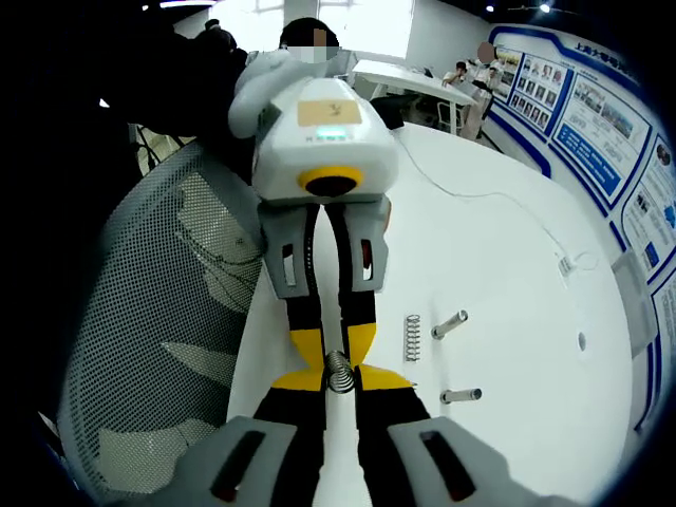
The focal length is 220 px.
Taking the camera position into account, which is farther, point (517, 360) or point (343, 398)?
point (517, 360)

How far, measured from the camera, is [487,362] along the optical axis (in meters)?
0.214

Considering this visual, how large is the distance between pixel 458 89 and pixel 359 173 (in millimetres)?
2770

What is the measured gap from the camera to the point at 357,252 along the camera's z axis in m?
0.141

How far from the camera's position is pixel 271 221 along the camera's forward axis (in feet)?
0.430

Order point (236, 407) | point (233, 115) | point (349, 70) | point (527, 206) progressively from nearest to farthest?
point (233, 115) → point (236, 407) → point (527, 206) → point (349, 70)

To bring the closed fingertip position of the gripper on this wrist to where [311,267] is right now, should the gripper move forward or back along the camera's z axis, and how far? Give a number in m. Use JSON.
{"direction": "forward", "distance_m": 0.020}

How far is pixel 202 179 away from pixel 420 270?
0.294 meters

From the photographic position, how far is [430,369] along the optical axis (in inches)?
8.35

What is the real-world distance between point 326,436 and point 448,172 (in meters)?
0.527

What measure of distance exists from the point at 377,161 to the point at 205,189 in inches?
8.67

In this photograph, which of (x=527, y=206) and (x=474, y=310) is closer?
(x=474, y=310)

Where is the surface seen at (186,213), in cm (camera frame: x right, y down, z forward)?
(-17.1, -5.2, 19.7)

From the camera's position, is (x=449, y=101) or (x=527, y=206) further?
(x=449, y=101)

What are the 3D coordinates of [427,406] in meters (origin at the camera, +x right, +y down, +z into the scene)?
(0.090, 0.153, 0.188)

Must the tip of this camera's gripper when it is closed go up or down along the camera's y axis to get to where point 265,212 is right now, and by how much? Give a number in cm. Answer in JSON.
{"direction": "up", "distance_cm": 9.2}

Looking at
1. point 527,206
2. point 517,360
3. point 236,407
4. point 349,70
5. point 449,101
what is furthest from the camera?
point 349,70

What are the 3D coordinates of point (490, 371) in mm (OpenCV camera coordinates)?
(185, 137, 208)

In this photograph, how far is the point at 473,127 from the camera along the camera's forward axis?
71.45 inches

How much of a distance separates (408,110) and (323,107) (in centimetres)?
305.0

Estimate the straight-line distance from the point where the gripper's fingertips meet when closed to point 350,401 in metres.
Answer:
0.101

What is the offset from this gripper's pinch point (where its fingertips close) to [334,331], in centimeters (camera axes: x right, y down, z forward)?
(-1.3, 1.3, 10.6)

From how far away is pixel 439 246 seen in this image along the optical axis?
0.311 meters

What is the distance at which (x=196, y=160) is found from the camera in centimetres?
19.0

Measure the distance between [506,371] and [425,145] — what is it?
548 mm

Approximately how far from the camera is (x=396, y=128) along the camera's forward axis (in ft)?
1.834

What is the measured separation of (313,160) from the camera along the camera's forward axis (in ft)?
0.250
